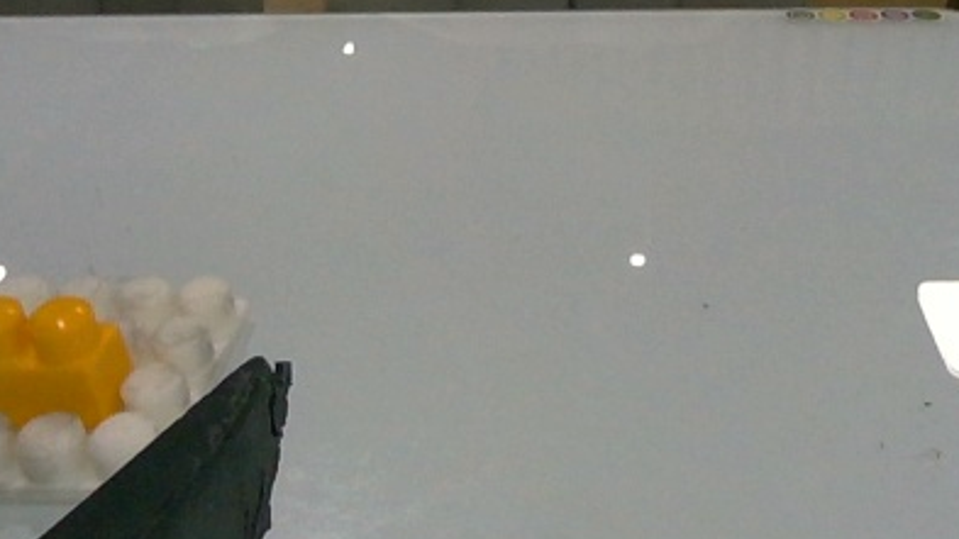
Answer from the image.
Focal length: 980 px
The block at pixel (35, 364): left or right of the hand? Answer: left
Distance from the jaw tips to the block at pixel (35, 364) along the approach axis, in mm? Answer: 237 millimeters
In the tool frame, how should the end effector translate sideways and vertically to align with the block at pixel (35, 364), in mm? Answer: 237 millimeters to the left / 218 millimeters down
